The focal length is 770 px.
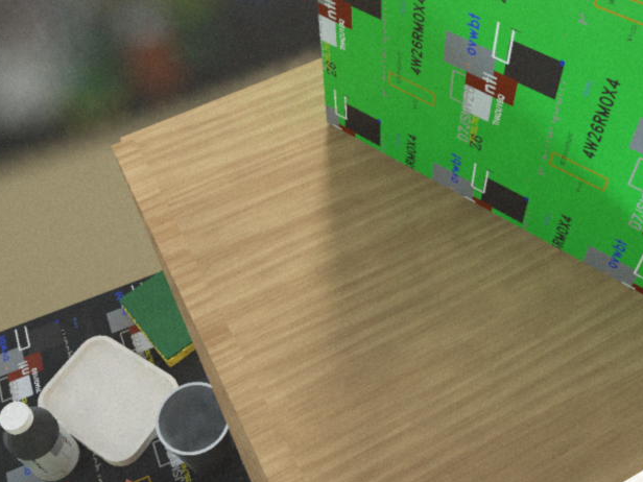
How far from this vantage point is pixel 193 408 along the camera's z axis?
87.2cm

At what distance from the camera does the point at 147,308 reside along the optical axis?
0.992 m

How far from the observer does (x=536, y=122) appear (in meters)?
0.304

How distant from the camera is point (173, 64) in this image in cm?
98.3

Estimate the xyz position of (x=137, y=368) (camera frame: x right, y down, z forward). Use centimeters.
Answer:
(-23.0, 16.0, 96.9)

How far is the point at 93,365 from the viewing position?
97.5cm

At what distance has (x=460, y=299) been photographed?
1.114ft

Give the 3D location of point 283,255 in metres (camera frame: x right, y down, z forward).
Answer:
(-0.018, 0.007, 0.358)

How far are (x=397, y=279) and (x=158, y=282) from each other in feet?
2.335

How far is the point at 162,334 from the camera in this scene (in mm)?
970

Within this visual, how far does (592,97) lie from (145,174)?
0.719 ft

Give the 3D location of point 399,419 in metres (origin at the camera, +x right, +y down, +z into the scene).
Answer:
(0.031, 0.071, 0.311)

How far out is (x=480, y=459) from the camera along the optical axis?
11.81 inches

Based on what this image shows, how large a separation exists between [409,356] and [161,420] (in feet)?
1.832

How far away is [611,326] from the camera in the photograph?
32.8cm
